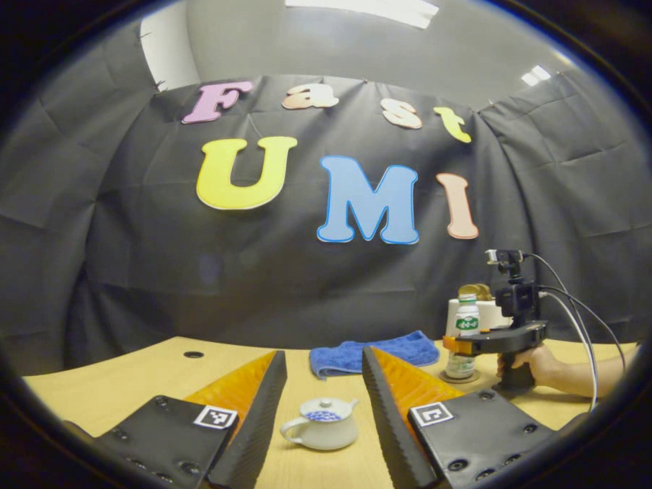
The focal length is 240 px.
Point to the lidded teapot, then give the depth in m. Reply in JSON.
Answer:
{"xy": [321, 423], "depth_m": 0.186}

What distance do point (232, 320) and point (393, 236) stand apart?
60.4cm

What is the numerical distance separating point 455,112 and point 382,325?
1.29 m

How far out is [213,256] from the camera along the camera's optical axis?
2.180 feet

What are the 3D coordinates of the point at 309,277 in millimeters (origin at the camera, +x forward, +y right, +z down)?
(693, -50, 113)

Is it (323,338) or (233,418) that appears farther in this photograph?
(323,338)

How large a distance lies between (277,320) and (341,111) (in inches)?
37.64

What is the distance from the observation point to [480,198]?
82.5cm

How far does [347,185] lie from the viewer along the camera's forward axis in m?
0.75

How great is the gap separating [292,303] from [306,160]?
54.4 centimetres

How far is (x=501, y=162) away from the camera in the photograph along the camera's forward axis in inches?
33.18

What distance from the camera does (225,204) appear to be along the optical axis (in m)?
0.69

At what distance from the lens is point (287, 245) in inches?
27.49

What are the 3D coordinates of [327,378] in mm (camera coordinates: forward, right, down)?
(440, 4, 340)

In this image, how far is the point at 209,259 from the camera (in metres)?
0.66

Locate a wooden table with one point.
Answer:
[130,373]

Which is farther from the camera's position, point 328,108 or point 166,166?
point 328,108

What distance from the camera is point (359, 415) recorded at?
0.896 feet

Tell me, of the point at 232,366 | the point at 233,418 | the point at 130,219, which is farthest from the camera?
the point at 130,219
